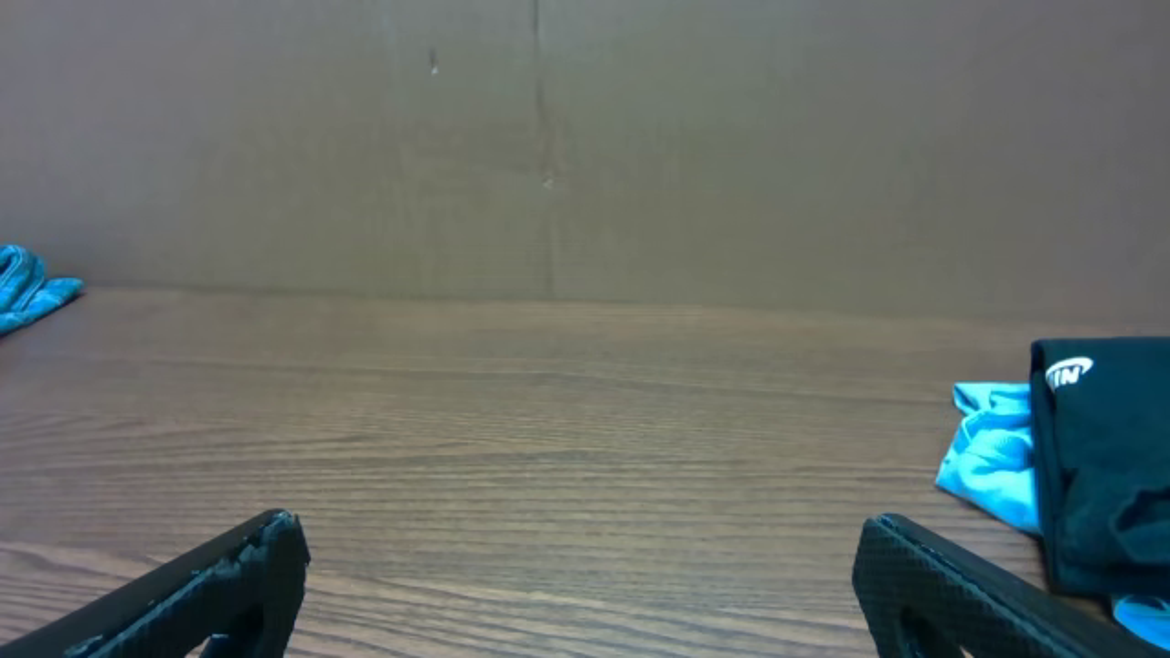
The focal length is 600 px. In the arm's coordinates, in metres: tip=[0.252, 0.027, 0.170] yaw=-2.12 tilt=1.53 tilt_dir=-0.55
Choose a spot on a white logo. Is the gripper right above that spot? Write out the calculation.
White logo: at (1066, 371)
Spot straight below the gripper: below the picture
Error right in the picture ≈ 0.290 m
Error up in the picture ≈ 0.234 m
Picture right, in the arm's axes = (cos(yaw), sin(yaw)) = (cos(-2.12), sin(-2.12)) = (-0.522, -0.853)
Picture up, in the arm's axes = (-sin(yaw), cos(yaw)) = (0.853, -0.522)
Move = error right · picture right + error up · picture up = 0.290 · (-0.522, -0.853) + 0.234 · (0.853, -0.522) = (0.048, -0.370) m
New position = tip + move = (0.252, 0.027) + (0.048, -0.370) = (0.300, -0.343) m
Length of the move = √(0.048² + (-0.370)²) = 0.373 m
Lined up (within 0.02 m)? 0.373 ≥ 0.02, so no
